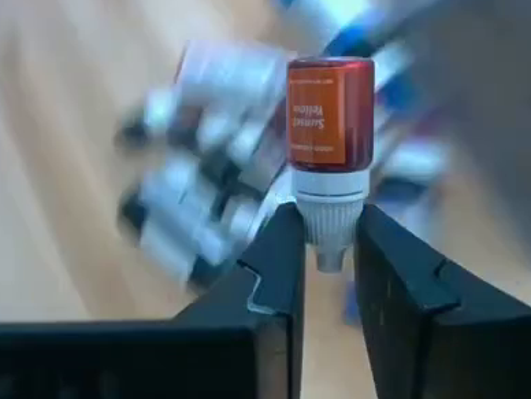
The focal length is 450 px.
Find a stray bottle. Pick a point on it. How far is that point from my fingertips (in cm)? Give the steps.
Where the fingertips would meet: pixel (338, 231), depth ≈ 10.9 cm
Stray bottle: pixel (329, 80), depth ≈ 9.1 cm
Forward = object depth - fingertip depth = 9.1 - 10.9 = -1.8 cm
Right of the fingertips ≈ -0.4 cm
Down from the fingertips ≈ -3.4 cm
Total distance = √(forward² + right² + down²) = √((-1.8)² + (-0.4)² + (-3.4)²) = 3.9 cm
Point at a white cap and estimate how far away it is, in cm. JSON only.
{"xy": [331, 194], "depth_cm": 9.4}
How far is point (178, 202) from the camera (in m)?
0.269
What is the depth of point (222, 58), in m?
0.305
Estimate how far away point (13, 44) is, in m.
0.339
